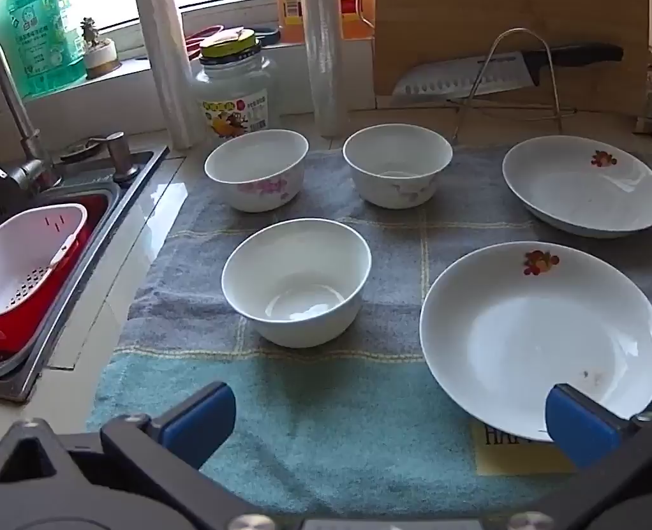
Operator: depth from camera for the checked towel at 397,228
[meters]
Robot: About 0.452 m.
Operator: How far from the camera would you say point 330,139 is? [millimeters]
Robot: About 612 mm.
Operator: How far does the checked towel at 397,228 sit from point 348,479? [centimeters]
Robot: About 25.0 cm.
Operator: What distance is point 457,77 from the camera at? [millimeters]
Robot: About 533 mm.
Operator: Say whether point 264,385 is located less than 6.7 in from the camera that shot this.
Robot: Nope.
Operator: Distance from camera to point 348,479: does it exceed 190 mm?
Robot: Yep.
